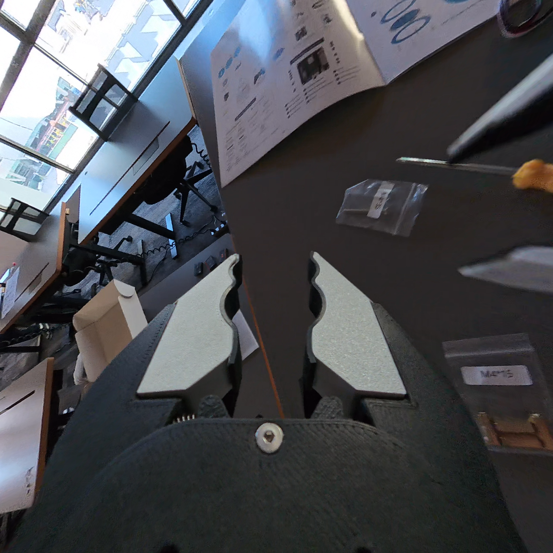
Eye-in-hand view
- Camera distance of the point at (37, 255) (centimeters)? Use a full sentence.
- Seen from the camera, the point at (37, 255) lies at a depth of 212.5 centimeters.
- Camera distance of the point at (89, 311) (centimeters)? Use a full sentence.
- Seen from the camera, the point at (89, 311) lies at a depth of 100.3 centimeters.
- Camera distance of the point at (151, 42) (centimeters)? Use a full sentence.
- Seen from the camera, the point at (151, 42) lies at a depth of 251.7 centimeters.
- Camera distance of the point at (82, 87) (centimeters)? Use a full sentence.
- Seen from the camera, the point at (82, 87) lies at a depth of 263.0 centimeters.
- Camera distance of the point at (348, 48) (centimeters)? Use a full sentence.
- Seen from the camera, the point at (348, 48) lies at a depth of 23.7 centimeters.
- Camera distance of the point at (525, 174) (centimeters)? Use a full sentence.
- Seen from the camera, the point at (525, 174) lies at a depth of 14.0 centimeters.
